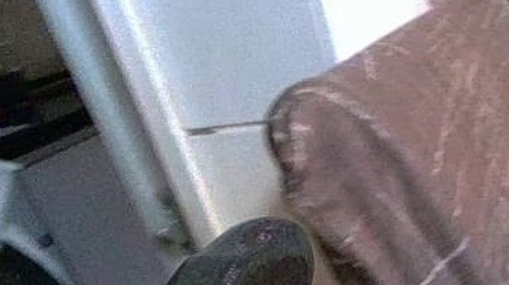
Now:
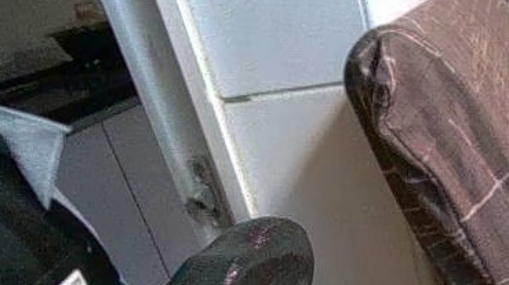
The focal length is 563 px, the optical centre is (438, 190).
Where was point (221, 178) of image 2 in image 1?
[188, 213]
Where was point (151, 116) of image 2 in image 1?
[112, 149]
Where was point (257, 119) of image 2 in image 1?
[223, 151]
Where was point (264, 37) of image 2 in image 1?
[222, 70]
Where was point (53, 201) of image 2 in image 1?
[2, 243]
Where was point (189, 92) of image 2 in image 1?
[150, 126]
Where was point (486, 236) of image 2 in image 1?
out of view
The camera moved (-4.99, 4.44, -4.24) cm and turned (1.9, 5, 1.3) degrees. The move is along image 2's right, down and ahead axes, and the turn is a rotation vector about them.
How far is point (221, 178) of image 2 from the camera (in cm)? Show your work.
Same point in image 1: (188, 213)
Lens distortion: small
With the camera's turn undone = (188, 213) rotated by (-1.9, -5, -1.3) degrees = (127, 240)
Disparity in x = 127 − 221 = -94 px
Pixels from centre = 127 − 438 = -311 px
Depth = (focal length × move right − pixels from centre × move ahead) ÷ disparity = (563 × (-4.99) − (-311) × (-4.24)) ÷ (-94) = (-2809.37 − 1318.64) ÷ (-94) = -4128.01 ÷ (-94) = 43.9 cm
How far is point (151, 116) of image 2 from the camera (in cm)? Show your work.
Same point in image 1: (112, 149)
Lens distortion: small
With the camera's turn undone = (112, 149) rotated by (-1.9, -5, -1.3) degrees = (43, 174)
Disparity in x = 43 − 151 = -108 px
Pixels from centre = 43 − 438 = -395 px
Depth = (focal length × move right − pixels from centre × move ahead) ÷ disparity = (563 × (-4.99) − (-395) × (-4.24)) ÷ (-108) = (-2809.37 − 1674.8) ÷ (-108) = -4484.17 ÷ (-108) = 41.5 cm
